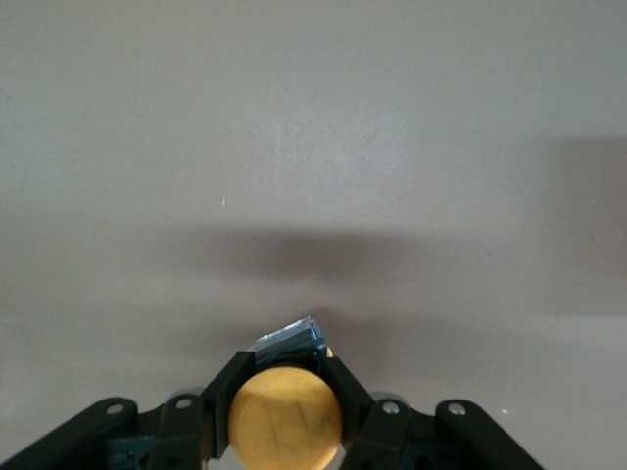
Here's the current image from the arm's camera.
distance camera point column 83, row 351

10.0 inches.

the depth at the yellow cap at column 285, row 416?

5.0 inches.

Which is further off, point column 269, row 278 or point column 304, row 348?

point column 269, row 278

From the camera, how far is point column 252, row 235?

Around 9.5 inches.

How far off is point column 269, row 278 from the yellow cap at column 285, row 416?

My estimate is 4.9 inches.

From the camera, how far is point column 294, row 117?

Estimated at 9.2 inches.

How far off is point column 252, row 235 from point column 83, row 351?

The distance is about 5.5 inches.

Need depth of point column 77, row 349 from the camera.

10.0 inches or so.

